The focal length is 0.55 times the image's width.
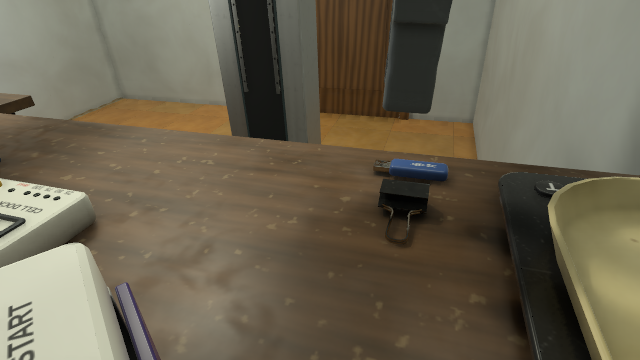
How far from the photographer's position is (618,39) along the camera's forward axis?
57.3 cm

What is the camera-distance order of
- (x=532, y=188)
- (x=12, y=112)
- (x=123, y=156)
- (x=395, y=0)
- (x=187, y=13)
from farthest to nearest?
(x=187, y=13), (x=12, y=112), (x=123, y=156), (x=532, y=188), (x=395, y=0)

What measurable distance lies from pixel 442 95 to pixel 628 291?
2465mm

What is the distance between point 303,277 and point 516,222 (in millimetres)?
124

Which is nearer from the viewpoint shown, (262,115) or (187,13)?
(262,115)

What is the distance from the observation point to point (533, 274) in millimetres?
170

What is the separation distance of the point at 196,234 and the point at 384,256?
12.1 cm

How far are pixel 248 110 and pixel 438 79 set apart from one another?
5.875ft

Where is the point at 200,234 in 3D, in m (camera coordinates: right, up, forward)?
(-0.078, -0.036, 0.235)

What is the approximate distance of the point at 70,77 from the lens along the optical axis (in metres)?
2.805

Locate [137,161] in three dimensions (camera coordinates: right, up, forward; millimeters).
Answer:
(-169, 17, 332)

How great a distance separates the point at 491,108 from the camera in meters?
1.749

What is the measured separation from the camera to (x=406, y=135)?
2331mm

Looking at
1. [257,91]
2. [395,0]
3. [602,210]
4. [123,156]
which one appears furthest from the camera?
[257,91]

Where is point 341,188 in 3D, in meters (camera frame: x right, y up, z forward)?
(0.017, -0.007, 0.277)

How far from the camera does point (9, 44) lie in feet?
7.815

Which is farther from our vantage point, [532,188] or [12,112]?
[12,112]

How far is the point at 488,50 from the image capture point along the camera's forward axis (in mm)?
2129

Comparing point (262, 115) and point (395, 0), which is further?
point (262, 115)

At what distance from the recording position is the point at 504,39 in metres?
1.627

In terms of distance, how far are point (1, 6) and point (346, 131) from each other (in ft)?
7.771

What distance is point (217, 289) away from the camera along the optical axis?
0.193 metres

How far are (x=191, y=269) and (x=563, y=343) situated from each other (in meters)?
0.182
